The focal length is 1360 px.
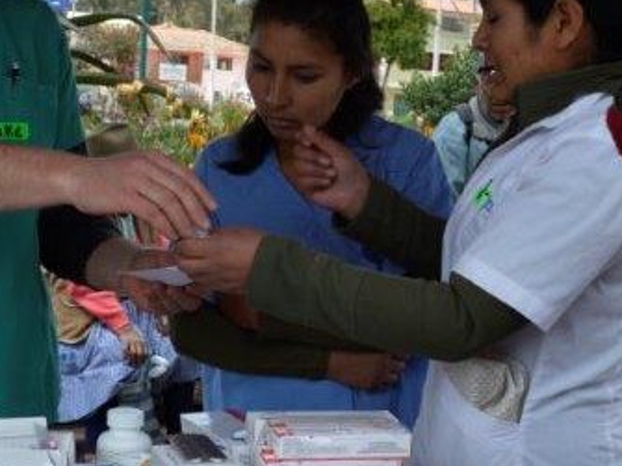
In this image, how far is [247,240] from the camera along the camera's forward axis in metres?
2.10

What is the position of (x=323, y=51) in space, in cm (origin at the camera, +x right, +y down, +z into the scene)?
(3, -36, 269)

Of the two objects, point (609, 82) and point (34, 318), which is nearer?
point (609, 82)

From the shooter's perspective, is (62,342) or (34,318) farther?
(62,342)

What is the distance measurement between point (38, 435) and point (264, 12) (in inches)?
41.4

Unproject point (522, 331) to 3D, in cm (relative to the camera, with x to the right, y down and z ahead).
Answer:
(33, 15, 211)

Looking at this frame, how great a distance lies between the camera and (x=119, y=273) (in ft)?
8.33

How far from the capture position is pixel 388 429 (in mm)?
2095

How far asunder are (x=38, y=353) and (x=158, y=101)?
8.09 meters

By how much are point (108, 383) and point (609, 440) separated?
13.4 feet

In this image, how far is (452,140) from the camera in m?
6.00

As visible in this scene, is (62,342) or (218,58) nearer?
(62,342)

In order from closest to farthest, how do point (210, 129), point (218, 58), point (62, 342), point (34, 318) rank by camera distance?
point (34, 318)
point (62, 342)
point (210, 129)
point (218, 58)

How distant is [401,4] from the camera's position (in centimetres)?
3036

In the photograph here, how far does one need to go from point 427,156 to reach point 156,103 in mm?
7895

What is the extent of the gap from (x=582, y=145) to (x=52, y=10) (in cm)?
121

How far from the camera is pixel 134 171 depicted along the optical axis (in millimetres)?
1922

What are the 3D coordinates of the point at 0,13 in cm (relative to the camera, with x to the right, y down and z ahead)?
(-56, -40, 253)

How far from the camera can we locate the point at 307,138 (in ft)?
8.47

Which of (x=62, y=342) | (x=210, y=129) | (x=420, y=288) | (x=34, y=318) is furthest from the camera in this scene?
(x=210, y=129)

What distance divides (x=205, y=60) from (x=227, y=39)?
13425 millimetres

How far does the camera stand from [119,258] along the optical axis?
2.57 metres

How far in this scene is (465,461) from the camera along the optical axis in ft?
6.94
